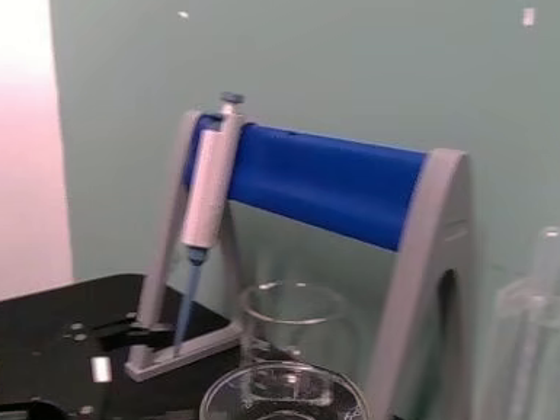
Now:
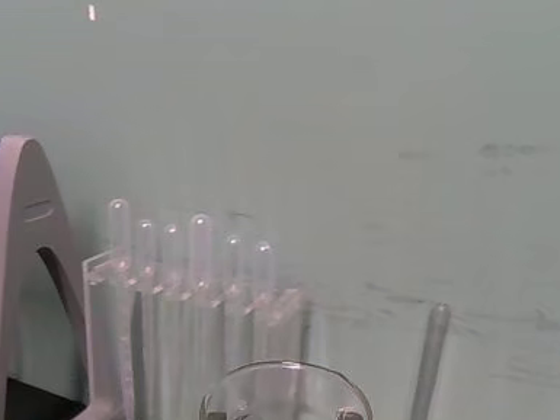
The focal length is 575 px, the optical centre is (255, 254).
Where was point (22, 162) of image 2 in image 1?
[455, 177]
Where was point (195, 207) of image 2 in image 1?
out of view
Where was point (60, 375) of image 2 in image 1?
[400, 395]
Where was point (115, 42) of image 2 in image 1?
[556, 50]
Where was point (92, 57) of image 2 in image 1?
[520, 66]
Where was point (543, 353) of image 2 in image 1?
out of view
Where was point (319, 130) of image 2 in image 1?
out of view
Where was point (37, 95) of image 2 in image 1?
[438, 105]
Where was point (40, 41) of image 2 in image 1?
[454, 49]
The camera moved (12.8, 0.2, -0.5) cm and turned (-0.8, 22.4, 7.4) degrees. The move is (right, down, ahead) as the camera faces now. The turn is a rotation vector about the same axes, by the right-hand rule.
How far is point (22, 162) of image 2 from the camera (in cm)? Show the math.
Match in image 1: (455, 177)
Lens distortion: small
Without the rotation = (455, 177) rotated by (0.8, -22.4, -7.4) degrees = (212, 163)
Parallax in x = 212 - 22 = 190 px
Pixels from centre = 212 - 255 = -43 px
Depth = (focal length · move right - pixels from centre · move ahead) / parallax = (575 · 12.8 - (-43) · (-0.5)) / 190 = (7360 - 21.5) / 190 = 7338.5 / 190 = 38.6 cm
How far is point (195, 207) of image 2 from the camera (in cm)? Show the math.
Match in image 1: out of view, so can't triangulate
Estimated depth ≈ 43.9 cm
